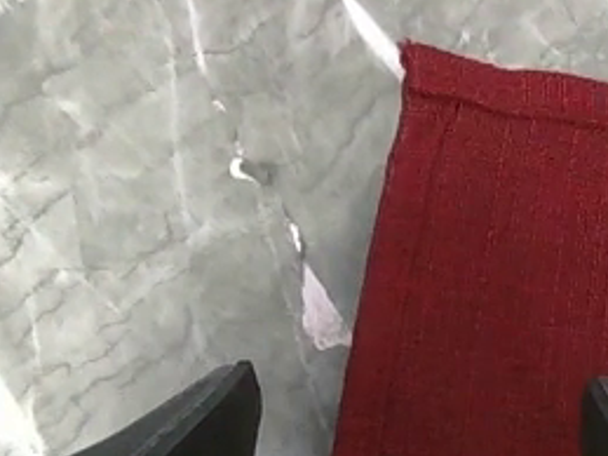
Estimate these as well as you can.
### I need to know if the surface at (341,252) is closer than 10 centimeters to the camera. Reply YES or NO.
NO.

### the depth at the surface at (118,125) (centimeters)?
18.5 centimeters.

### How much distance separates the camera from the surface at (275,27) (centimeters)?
19.0 centimeters.

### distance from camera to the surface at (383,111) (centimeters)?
18.6 centimeters.

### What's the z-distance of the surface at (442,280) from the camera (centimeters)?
17.8 centimeters.

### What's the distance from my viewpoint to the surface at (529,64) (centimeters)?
18.9 centimeters.

